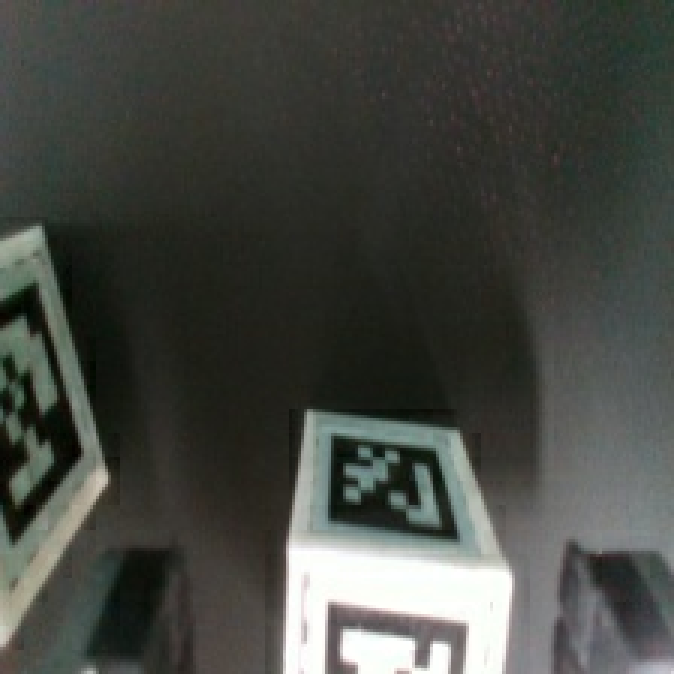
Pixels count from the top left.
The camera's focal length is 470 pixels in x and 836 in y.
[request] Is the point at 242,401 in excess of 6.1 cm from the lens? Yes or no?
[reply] yes
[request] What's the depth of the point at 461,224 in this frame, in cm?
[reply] Roughly 8.9 cm from the viewpoint.
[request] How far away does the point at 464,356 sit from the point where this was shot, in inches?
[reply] Roughly 3.6 in.
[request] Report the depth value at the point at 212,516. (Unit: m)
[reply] Looks like 0.097 m.
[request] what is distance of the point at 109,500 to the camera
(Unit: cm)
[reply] The camera is 9.7 cm from the point at 109,500.
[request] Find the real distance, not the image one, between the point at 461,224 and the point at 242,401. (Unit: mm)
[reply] Approximately 47 mm.
